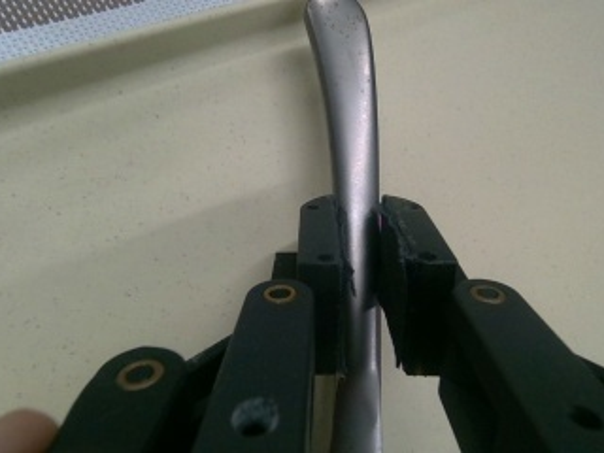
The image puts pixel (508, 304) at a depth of 7.0 cm.
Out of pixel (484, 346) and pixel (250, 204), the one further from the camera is pixel (250, 204).
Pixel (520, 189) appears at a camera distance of 15.2 cm.
